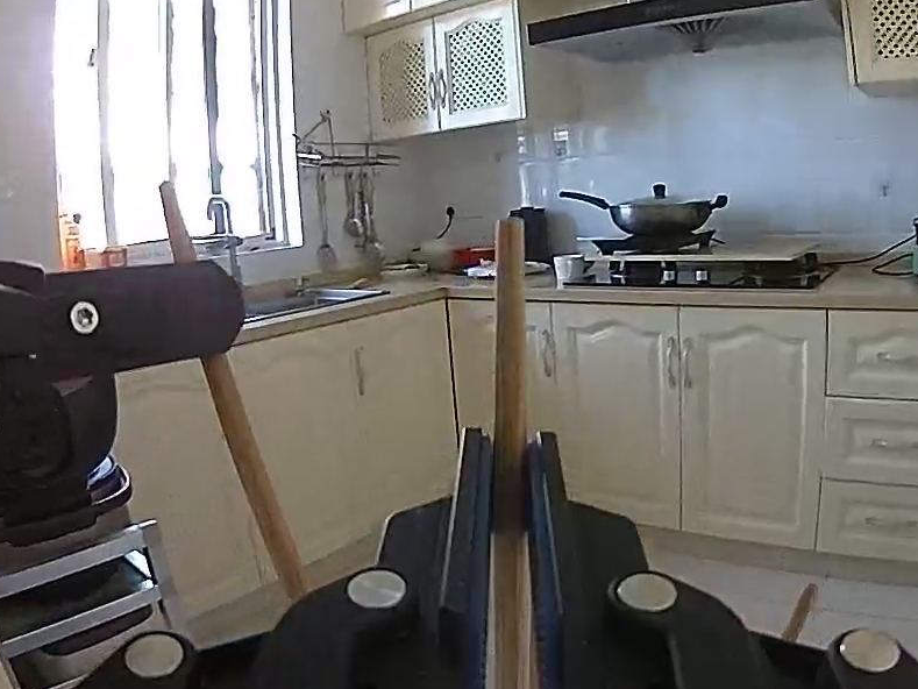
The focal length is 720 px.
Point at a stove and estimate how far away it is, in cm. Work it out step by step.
Position in the image: (696, 261)
Opposite edges: (598, 258), (817, 261)
Size in the image = sqrt((817 - 598)^2 + (261 - 258)^2) = 219 px
Actual size ≈ 64.0 cm
Distance from the camera = focal length * actual size / size in the image = 720 * 64.0 / 219 = 210.4 cm
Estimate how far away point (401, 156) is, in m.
2.88
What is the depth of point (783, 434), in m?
1.71
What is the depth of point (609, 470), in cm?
203.9
